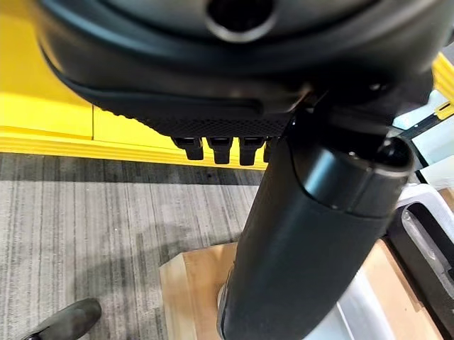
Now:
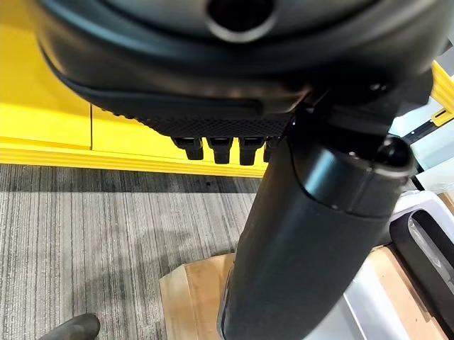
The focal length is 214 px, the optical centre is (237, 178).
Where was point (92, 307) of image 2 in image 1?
[94, 292]
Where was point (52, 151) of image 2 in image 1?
[54, 141]
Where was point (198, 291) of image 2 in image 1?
[195, 278]
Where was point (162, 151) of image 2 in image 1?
[161, 142]
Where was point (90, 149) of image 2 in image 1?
[91, 139]
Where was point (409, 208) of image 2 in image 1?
[405, 200]
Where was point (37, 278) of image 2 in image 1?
[41, 263]
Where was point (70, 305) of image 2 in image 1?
[73, 290]
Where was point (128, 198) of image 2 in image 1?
[130, 188]
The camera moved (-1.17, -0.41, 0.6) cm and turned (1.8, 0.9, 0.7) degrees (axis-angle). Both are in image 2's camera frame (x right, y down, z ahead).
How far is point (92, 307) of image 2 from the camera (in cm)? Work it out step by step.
Same point in image 1: (94, 292)
Lens distortion: small
With the camera's turn undone = (94, 292) rotated by (-1.8, -0.9, -0.7) degrees = (88, 304)
Disparity in x = 88 - 92 = -4 px, too small to triangulate
Estimated depth ~ 46.9 cm
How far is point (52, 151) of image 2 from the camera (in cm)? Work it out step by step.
Same point in image 1: (54, 141)
Lens distortion: small
With the camera's turn undone = (54, 141) rotated by (-1.8, -0.9, -0.7) degrees = (49, 150)
Disparity in x = 49 - 52 = -3 px, too small to triangulate
Estimated depth ~ 37.6 cm
